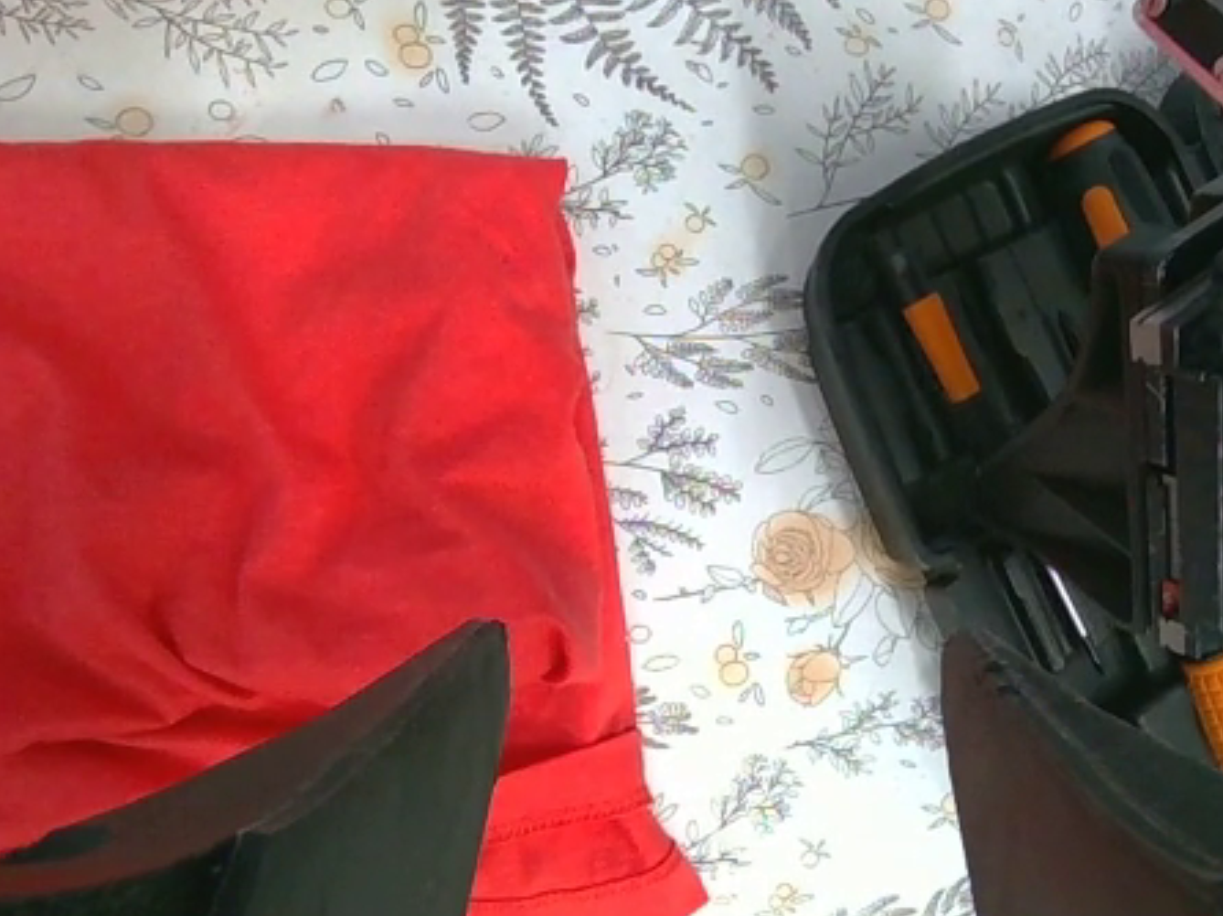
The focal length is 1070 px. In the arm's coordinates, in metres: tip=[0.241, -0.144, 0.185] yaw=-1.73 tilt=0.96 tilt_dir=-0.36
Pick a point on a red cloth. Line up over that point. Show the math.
Red cloth: at (231, 415)
Going straight down, the gripper lands at: (586, 609)
Offset right in the picture ≈ -0.089 m
Offset up in the picture ≈ 0.049 m
Picture right, in the arm's axes = (cos(yaw), sin(yaw)) = (cos(-1.73), sin(-1.73)) = (-0.159, -0.987)
Picture up, in the arm's axes = (-sin(yaw), cos(yaw)) = (0.987, -0.159)
Move = offset right × picture right + offset up × picture up = -0.089 × (-0.159, -0.987) + 0.049 × (0.987, -0.159) = (0.063, 0.080) m
New position = tip + move = (0.241, -0.144) + (0.063, 0.080) = (0.304, -0.064) m
Distance to move = √(0.063² + 0.080²) = 0.102 m
Already lined up (within 0.02 m)? 0.102 ≥ 0.02, so no
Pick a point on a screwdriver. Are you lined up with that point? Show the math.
Screwdriver: at (1098, 168)
Going straight down, the gripper lands at: (586, 609)
Offset right in the picture ≈ 0.157 m
Offset up in the picture ≈ 0.136 m
Picture right, in the arm's axes = (cos(yaw), sin(yaw)) = (cos(-1.73), sin(-1.73)) = (-0.159, -0.987)
Picture up, in the arm's axes = (-sin(yaw), cos(yaw)) = (0.987, -0.159)
Move = offset right × picture right + offset up × picture up = 0.157 × (-0.159, -0.987) + 0.136 × (0.987, -0.159) = (0.109, -0.177) m
New position = tip + move = (0.241, -0.144) + (0.109, -0.177) = (0.350, -0.321) m
Distance to move = √(0.109² + (-0.177)²) = 0.208 m
Lined up (within 0.02 m)? 0.208 ≥ 0.02, so no
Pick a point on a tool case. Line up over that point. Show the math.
Tool case: at (974, 229)
Going straight down, the gripper lands at: (586, 609)
Offset right in the picture ≈ 0.124 m
Offset up in the picture ≈ 0.118 m
Picture right, in the arm's axes = (cos(yaw), sin(yaw)) = (cos(-1.73), sin(-1.73)) = (-0.159, -0.987)
Picture up, in the arm's axes = (-sin(yaw), cos(yaw)) = (0.987, -0.159)
Move = offset right × picture right + offset up × picture up = 0.124 × (-0.159, -0.987) + 0.118 × (0.987, -0.159) = (0.097, -0.141) m
New position = tip + move = (0.241, -0.144) + (0.097, -0.141) = (0.338, -0.285) m
Distance to move = √(0.097² + (-0.141)²) = 0.171 m
Already lined up (within 0.02 m)? 0.171 ≥ 0.02, so no
